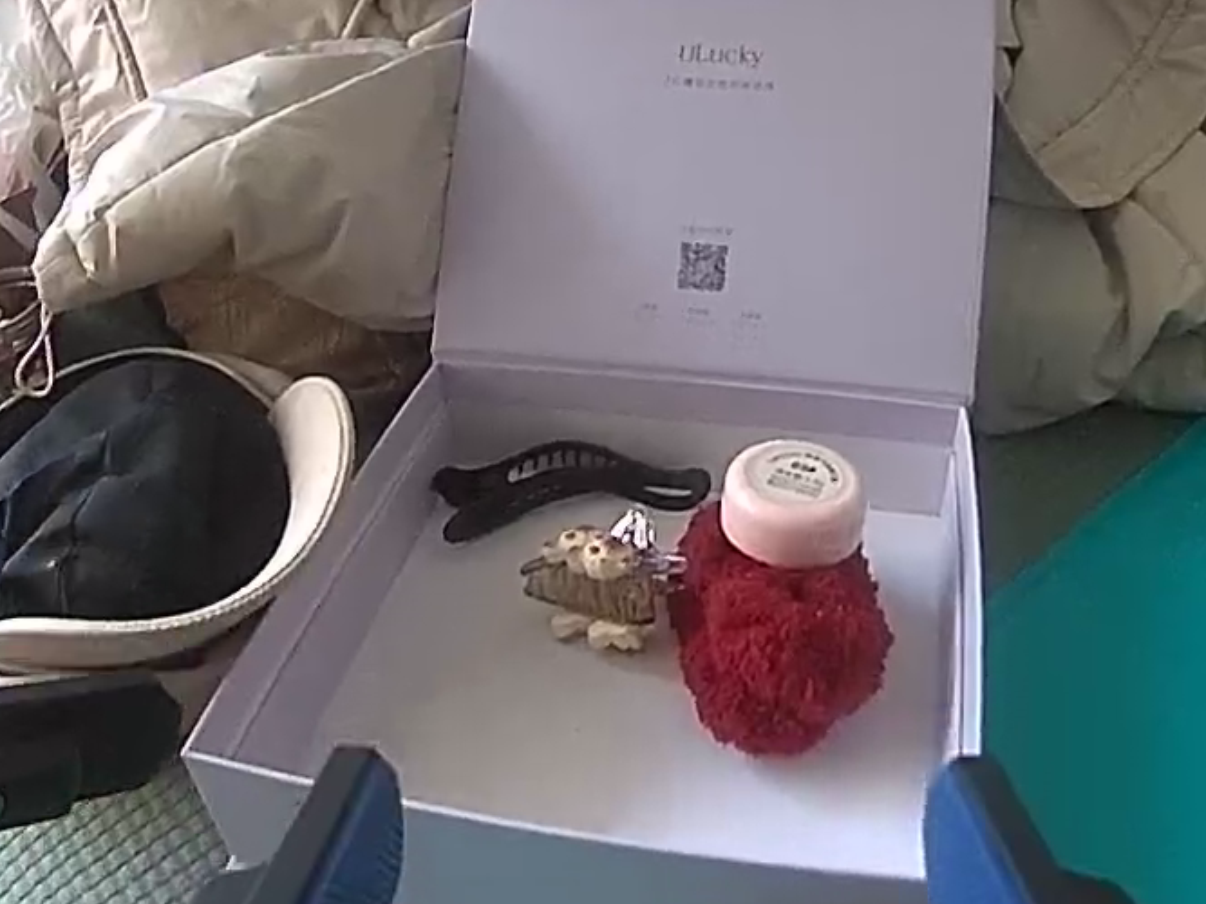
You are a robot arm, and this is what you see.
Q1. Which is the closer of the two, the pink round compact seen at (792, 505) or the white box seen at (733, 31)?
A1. Closer: the pink round compact

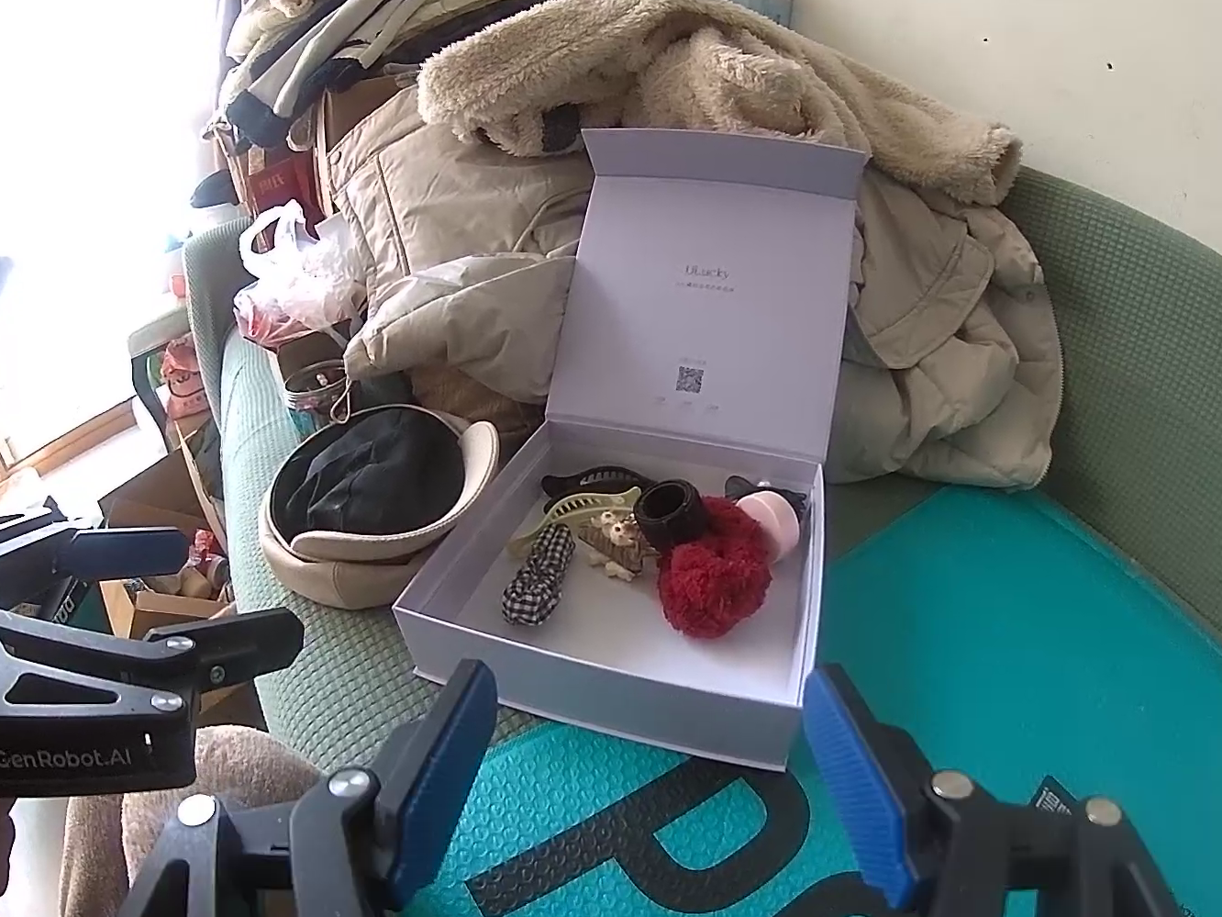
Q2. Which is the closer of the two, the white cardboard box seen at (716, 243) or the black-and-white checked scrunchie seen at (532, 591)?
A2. Closer: the black-and-white checked scrunchie

